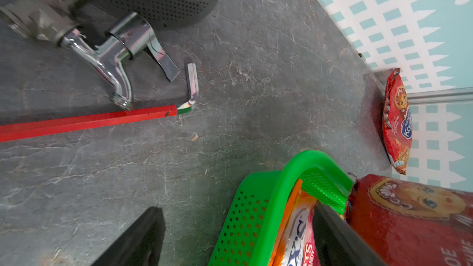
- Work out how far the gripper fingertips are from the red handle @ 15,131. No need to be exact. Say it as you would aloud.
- sixteen centimetres
